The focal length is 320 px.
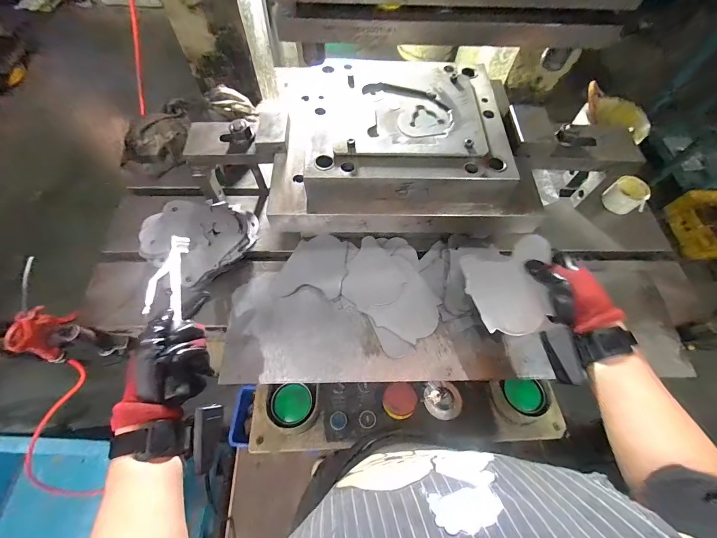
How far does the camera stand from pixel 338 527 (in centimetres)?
22.8

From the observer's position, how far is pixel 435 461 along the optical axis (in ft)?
0.942

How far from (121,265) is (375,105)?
539mm

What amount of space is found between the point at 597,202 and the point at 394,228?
0.526 meters

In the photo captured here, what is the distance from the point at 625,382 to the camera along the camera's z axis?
1.197 feet

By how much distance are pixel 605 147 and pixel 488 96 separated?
30.6cm

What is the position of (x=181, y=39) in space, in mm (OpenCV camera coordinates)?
(-395, -512, 722)

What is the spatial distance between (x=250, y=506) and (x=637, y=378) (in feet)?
4.178

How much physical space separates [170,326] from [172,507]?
19.4 cm

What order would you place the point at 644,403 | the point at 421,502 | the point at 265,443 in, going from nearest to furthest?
the point at 421,502, the point at 644,403, the point at 265,443

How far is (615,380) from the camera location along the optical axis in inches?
14.57

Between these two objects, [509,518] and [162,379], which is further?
[162,379]

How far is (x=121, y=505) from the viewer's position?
29.5cm

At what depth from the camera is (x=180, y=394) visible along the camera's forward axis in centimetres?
36.0

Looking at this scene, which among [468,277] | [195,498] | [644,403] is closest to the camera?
[644,403]

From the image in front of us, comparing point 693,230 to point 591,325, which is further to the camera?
point 693,230

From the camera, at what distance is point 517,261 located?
49.1 cm

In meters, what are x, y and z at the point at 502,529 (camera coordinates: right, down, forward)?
(0.091, 0.166, 0.206)

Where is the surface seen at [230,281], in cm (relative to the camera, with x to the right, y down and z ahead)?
(-23.8, 2.4, 60.2)

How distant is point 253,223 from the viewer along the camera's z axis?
629mm

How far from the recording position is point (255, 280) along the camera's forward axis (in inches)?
24.00

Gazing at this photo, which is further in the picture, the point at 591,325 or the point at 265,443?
the point at 265,443

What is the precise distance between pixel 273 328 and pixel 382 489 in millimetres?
367
